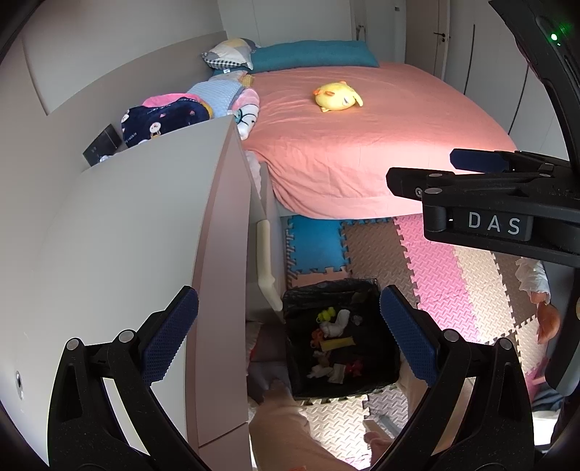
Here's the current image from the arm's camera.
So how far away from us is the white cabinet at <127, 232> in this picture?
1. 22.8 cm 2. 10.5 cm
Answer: 1.
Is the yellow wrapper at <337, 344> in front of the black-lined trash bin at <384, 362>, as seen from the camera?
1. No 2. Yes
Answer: 1.
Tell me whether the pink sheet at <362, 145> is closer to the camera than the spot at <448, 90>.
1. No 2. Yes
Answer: 2.
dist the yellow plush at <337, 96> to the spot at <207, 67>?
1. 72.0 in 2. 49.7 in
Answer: 2.
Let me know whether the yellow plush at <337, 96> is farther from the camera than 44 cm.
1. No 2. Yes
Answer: 2.
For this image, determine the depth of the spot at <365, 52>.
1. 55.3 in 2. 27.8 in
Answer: 1.
